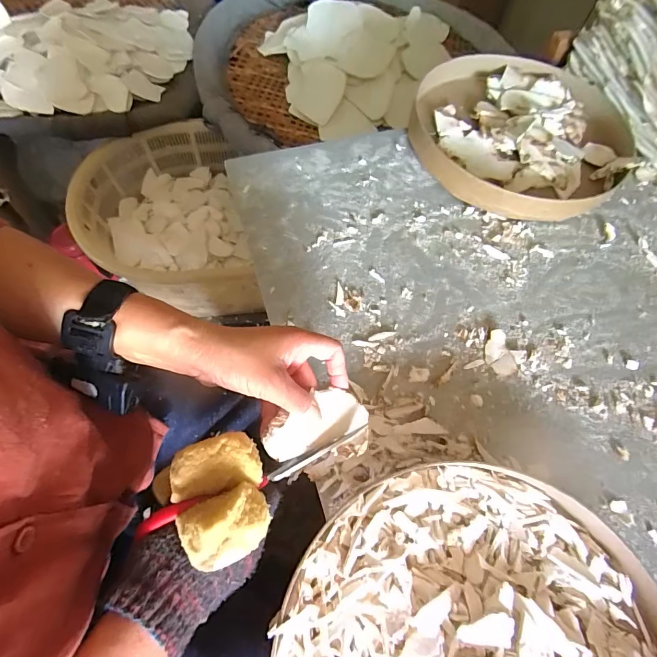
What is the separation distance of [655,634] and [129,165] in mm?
1190

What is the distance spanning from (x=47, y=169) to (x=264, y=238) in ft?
3.582

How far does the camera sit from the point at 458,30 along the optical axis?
3.984 feet

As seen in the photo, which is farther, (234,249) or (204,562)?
(234,249)

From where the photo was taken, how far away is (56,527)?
23.2 cm

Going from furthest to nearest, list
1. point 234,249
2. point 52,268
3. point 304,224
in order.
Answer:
point 234,249, point 304,224, point 52,268

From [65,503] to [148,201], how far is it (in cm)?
92.8

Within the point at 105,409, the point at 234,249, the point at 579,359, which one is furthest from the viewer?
the point at 234,249

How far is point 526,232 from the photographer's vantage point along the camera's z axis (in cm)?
50.3

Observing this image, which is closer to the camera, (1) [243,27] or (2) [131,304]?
(2) [131,304]

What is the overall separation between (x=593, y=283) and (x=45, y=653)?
22.75 inches

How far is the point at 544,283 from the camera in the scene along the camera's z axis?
47.4 centimetres

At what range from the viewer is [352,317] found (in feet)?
1.459

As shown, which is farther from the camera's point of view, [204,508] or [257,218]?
[257,218]

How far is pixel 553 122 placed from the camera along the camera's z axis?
0.563 m

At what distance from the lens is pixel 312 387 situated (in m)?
0.343

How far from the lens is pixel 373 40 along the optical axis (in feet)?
3.330

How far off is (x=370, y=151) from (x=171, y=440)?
0.448m

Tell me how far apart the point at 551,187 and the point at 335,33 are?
843mm

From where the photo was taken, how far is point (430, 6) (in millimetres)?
1238

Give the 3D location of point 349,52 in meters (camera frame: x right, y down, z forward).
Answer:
(0.054, -0.706, 1.020)

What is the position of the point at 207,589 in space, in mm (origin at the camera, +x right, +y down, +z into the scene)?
(-80, 173, 264)

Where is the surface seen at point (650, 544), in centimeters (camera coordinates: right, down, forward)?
(29.2, 19.6, 36.0)
